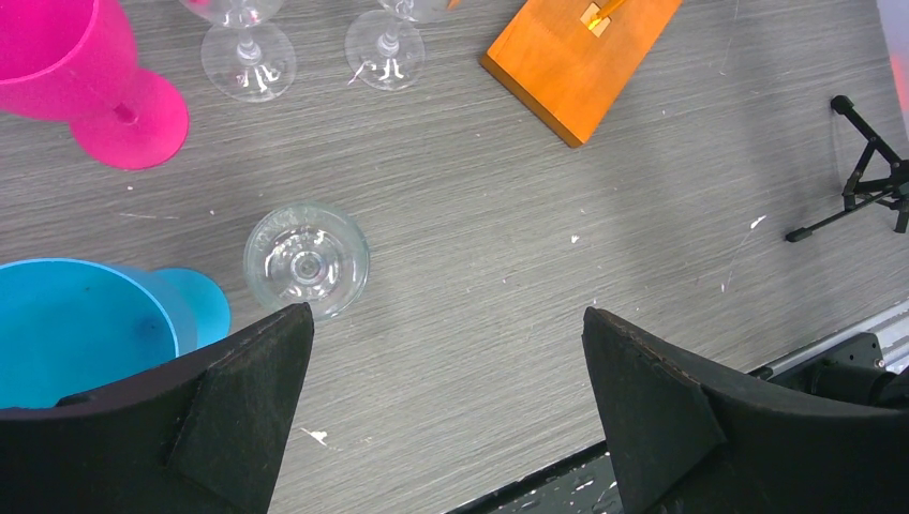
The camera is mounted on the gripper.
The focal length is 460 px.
Prompt: In photo terms, if a rope tied to the pink goblet at (74, 79) is pulled rightwards, does the pink goblet at (74, 79) move away from the centre or toward the centre?
Response: toward the centre

Prompt: A scanner reads this picture one horizontal line at a time, beginning with the bottom line. Which of the blue cup at (68, 329) or the pink goblet at (74, 79) does it reach first?
Response: the blue cup

Prompt: If the blue cup at (68, 329) swapped spots with whatever lies at the centre of the frame, would the blue cup at (68, 329) head right or left?
Response: right

